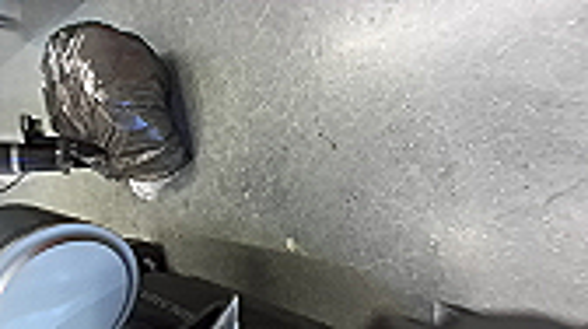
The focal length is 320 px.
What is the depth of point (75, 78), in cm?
53.8
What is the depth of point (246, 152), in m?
0.536
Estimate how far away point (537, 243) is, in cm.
31.6
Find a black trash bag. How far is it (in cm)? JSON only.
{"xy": [106, 78], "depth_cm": 53.3}
